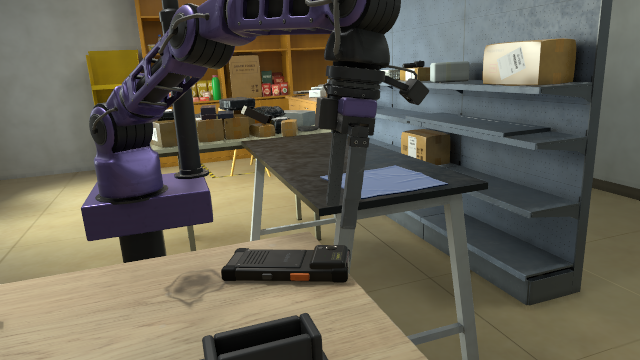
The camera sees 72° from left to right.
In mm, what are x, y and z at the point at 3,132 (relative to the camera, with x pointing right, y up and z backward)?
(-3740, 561, -5179)

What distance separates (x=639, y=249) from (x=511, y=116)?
3.807 ft

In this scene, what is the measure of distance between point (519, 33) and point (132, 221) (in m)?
2.098

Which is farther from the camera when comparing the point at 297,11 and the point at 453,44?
the point at 453,44

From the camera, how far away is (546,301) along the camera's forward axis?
209.7 centimetres

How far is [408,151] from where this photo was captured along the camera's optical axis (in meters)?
3.029

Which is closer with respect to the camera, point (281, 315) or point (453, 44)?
point (281, 315)

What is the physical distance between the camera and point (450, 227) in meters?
1.507

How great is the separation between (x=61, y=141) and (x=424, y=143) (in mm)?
4640

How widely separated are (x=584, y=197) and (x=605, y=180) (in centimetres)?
203.9

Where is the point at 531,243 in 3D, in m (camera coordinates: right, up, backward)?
(1.135, -0.341, -2.353)

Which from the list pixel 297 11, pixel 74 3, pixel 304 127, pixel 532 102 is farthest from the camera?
pixel 74 3

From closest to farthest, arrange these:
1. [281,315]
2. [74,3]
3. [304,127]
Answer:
[281,315]
[304,127]
[74,3]

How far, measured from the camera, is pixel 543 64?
73.21 inches

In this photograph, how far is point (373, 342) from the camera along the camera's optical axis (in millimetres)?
429

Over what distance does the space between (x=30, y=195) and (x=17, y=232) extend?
127.0 centimetres

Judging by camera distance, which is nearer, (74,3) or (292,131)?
(292,131)

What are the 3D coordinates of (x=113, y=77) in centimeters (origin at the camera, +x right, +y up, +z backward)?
(-255.0, 126.6, -541.1)

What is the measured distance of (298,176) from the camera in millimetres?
1671

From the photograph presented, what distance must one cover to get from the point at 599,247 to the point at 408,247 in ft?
3.720

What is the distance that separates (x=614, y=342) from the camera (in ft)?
5.833

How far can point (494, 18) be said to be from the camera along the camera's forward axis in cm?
239.8

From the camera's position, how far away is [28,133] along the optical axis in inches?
207.26
